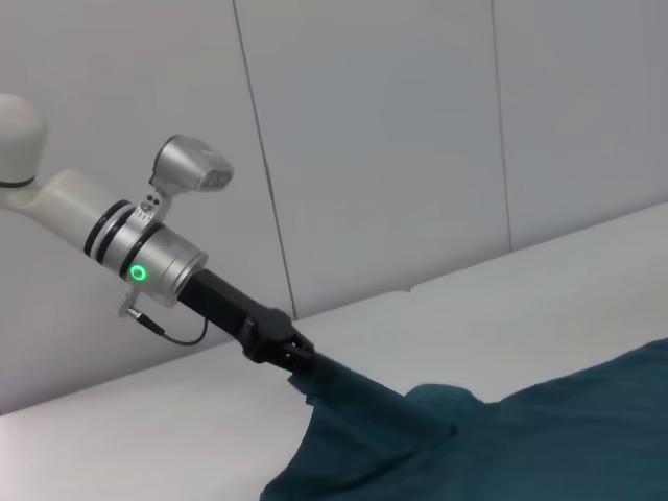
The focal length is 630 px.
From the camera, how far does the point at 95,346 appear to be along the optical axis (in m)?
0.81

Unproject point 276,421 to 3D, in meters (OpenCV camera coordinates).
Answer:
(-0.066, 0.174, 0.651)

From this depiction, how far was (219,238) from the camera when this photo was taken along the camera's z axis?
833 millimetres

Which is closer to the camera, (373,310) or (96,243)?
(96,243)

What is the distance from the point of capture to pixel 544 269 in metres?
0.94

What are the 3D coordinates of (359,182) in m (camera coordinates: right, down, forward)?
(0.027, -0.098, 0.882)

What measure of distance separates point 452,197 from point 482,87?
0.537ft

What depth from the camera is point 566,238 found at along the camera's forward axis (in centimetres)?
105.1

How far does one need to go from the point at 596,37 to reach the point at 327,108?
43.9 cm

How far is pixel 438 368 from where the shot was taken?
27.64 inches

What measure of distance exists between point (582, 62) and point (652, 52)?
13.8 cm

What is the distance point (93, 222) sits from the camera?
19.52 inches

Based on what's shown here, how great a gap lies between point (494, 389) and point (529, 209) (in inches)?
17.67

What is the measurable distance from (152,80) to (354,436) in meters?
0.47

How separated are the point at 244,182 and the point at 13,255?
285mm

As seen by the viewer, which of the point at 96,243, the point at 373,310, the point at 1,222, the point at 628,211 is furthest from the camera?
the point at 628,211

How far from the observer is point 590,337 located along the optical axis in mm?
716

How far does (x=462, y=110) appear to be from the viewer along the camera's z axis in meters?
0.91

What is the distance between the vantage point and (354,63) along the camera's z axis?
32.58 inches

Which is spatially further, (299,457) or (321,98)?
(321,98)

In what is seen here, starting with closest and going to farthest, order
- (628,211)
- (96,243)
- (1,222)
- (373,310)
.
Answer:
(96,243) < (1,222) < (373,310) < (628,211)

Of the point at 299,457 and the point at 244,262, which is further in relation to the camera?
the point at 244,262

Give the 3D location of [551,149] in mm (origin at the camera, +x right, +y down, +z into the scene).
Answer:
(328, -159, 989)
